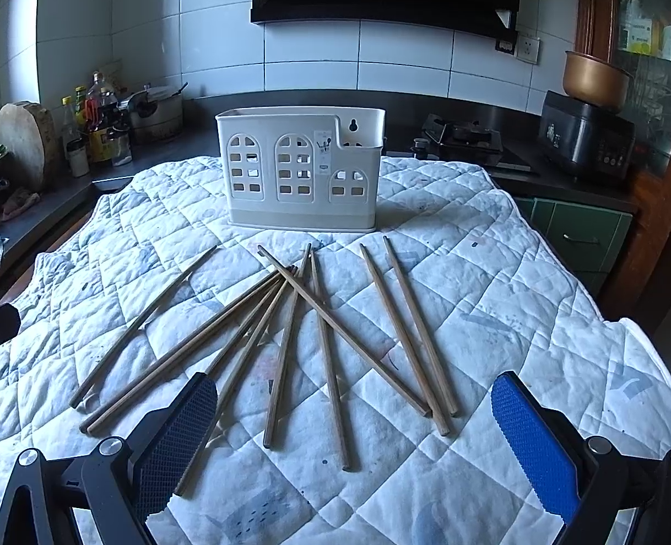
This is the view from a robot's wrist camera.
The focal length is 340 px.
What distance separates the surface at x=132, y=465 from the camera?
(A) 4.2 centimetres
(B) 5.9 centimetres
B
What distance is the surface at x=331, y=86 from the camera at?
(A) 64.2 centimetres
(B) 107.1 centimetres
B
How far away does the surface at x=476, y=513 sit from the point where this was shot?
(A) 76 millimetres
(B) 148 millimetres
B
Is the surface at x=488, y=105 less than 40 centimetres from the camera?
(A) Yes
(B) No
B
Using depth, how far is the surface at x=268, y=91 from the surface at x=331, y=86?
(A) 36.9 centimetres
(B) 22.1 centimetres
B
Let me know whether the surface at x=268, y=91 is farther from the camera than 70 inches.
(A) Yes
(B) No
B
